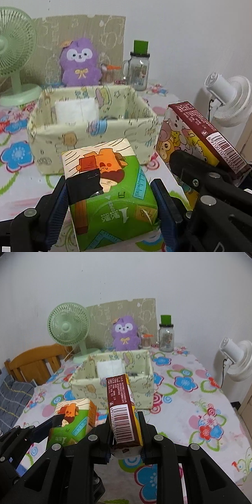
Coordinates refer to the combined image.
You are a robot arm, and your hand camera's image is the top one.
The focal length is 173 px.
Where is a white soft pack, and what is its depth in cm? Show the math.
Location: (76, 109)
Edge pixels: (55, 112), (98, 108)
Span in pixels = sqrt((98 - 55)^2 + (112 - 108)^2) = 43 px
Real span ≈ 9.1 cm
Depth = focal length * real span / span in pixels = 173 * 9.1 / 43 = 36.6 cm
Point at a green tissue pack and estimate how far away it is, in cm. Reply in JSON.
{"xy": [112, 189], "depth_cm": 10.0}
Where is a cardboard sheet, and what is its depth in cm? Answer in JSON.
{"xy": [79, 32], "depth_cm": 58.4}
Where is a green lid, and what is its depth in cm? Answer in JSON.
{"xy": [141, 47], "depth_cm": 53.8}
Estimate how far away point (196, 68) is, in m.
0.769
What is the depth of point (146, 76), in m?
0.599
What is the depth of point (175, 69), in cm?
75.4
